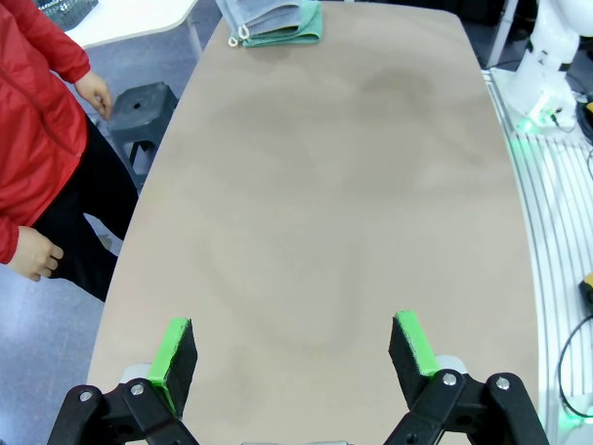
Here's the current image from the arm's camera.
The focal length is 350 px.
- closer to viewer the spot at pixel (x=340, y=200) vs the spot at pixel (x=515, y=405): spot at pixel (x=515, y=405)
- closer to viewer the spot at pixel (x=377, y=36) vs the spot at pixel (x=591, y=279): spot at pixel (x=591, y=279)
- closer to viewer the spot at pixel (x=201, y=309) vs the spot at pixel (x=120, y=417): spot at pixel (x=120, y=417)
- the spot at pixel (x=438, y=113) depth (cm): 56.9
